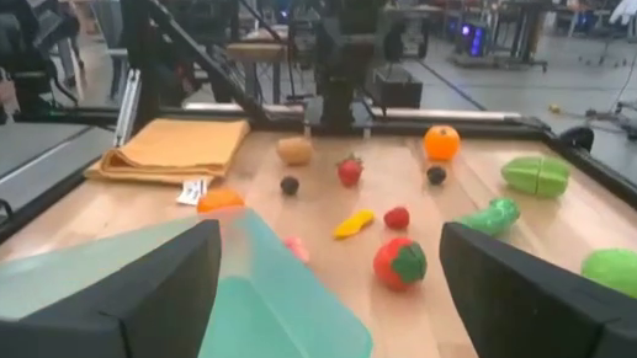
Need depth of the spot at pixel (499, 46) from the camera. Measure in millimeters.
5204 millimeters
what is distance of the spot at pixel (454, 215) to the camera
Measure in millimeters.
479 millimeters
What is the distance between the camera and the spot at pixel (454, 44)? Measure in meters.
5.183 meters
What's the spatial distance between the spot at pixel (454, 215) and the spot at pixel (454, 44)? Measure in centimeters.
525.8 centimeters
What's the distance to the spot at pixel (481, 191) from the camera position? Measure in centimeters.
54.1 centimeters
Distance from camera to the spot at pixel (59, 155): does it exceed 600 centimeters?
no
